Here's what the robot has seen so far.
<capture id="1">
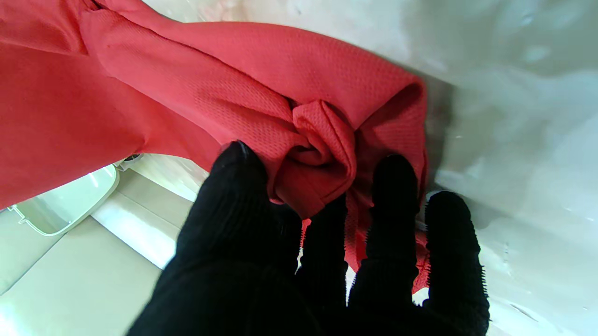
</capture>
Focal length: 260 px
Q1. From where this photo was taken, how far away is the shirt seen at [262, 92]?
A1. Approx. 11.2 centimetres.

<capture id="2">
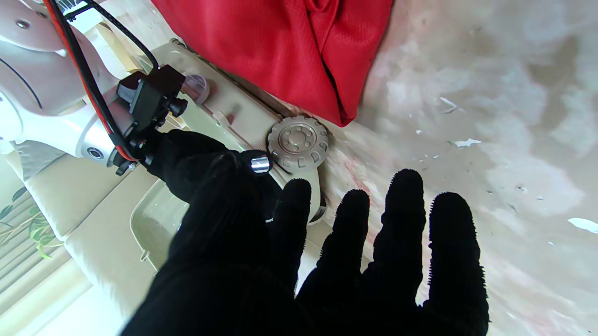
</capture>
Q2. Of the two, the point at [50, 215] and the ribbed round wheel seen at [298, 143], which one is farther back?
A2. The point at [50, 215].

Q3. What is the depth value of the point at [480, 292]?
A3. Approx. 9.4 centimetres.

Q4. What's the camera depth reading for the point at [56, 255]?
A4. Approx. 52.1 centimetres.

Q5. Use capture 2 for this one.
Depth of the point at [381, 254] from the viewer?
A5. Approx. 10.9 centimetres.

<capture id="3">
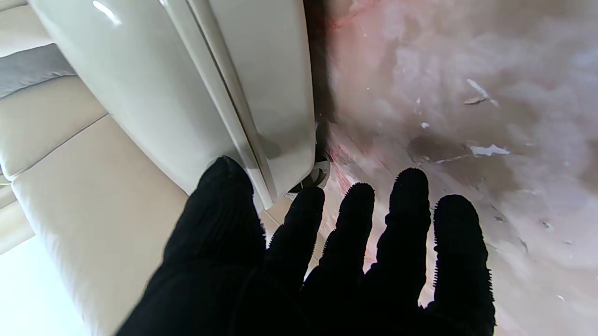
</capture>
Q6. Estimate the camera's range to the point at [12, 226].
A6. Approx. 44.6 centimetres.

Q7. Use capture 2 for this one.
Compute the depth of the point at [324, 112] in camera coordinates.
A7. Approx. 18.1 centimetres.

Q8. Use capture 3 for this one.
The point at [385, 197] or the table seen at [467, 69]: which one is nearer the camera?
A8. The table seen at [467, 69].

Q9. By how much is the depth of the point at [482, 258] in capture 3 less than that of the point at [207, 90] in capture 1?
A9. 2.2 centimetres.

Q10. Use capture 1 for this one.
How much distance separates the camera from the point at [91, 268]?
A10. Approx. 53.0 centimetres.

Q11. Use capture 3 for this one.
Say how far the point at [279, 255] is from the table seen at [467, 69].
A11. Approx. 10.6 centimetres.

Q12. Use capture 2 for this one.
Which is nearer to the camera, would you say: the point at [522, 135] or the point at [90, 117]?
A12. The point at [522, 135].

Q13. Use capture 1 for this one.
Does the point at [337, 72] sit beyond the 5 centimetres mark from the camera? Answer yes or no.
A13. Yes.

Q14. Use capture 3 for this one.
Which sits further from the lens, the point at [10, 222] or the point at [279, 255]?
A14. The point at [10, 222].

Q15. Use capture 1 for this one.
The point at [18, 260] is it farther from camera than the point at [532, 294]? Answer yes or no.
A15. Yes.

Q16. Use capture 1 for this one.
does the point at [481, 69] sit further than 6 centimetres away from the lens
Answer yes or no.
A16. Yes.

